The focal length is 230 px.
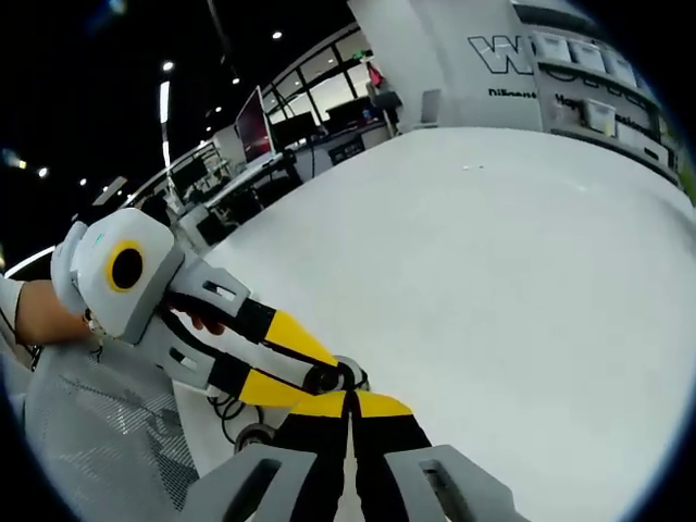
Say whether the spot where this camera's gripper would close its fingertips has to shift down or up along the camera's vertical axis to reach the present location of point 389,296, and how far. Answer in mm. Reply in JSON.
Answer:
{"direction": "up", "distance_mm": 45}

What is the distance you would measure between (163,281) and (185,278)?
0.017 meters

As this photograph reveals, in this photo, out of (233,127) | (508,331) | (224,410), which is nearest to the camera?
(508,331)

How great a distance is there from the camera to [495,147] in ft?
1.457

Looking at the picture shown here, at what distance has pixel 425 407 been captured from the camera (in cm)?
11.8

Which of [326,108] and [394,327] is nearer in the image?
[394,327]

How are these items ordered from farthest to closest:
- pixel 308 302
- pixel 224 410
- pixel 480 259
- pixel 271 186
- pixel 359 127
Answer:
1. pixel 271 186
2. pixel 359 127
3. pixel 308 302
4. pixel 480 259
5. pixel 224 410

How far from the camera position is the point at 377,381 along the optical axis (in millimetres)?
143

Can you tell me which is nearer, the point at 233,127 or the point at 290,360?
the point at 290,360

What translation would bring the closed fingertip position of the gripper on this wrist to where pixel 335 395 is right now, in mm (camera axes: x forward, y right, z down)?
(-29, -11, -7)

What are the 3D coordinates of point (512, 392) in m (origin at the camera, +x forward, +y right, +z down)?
(0.101, 0.098, 0.069)

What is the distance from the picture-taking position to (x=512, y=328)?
13.1 cm

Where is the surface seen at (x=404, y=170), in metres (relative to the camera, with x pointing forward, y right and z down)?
(0.449, 0.115, -0.231)

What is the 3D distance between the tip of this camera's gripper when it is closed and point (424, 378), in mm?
44

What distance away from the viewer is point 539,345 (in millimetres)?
112

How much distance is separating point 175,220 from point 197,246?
61.4 cm

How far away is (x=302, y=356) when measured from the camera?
5.11 inches

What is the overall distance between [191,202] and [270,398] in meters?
4.012

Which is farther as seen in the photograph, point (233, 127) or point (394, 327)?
point (233, 127)

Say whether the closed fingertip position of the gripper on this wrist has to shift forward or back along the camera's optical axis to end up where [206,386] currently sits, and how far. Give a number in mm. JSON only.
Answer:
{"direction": "back", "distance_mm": 21}

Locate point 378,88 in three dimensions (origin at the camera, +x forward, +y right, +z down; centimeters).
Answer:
(181.0, 29.8, -199.1)

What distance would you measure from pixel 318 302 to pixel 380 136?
235.6 cm

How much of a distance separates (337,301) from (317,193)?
0.379m

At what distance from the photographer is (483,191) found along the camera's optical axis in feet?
0.926

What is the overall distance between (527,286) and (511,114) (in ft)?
5.923

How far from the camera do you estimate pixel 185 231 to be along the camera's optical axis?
297.5cm

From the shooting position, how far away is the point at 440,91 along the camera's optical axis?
4.483 feet
